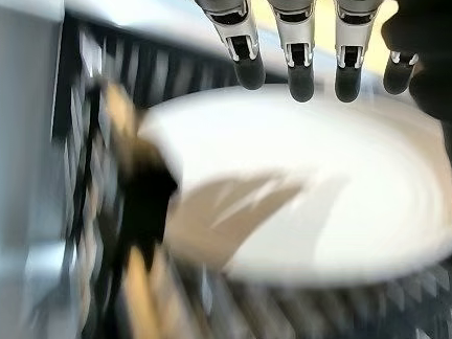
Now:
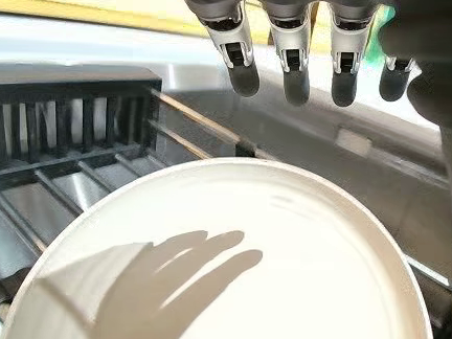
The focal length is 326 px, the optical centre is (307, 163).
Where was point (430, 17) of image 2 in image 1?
on the gripper
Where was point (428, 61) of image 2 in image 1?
on the gripper
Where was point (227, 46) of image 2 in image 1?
on the gripper
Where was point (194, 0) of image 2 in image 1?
on the gripper
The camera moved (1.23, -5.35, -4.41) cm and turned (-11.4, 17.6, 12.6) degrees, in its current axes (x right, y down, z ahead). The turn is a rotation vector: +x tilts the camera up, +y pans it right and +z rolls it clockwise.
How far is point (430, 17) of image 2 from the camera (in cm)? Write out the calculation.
Same point in image 1: it moves with the camera, so can't triangulate
Estimated depth ≈ 5.7 cm
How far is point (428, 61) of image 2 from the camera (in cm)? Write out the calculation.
Same point in image 1: it moves with the camera, so can't triangulate
Estimated depth ≈ 6.2 cm
